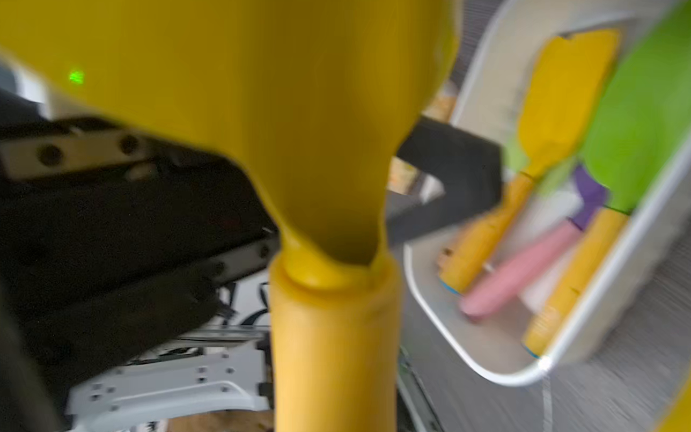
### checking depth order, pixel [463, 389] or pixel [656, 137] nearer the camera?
pixel [656, 137]

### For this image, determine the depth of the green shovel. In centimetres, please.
around 20.7 centimetres

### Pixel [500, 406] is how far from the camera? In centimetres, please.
around 30.4 centimetres

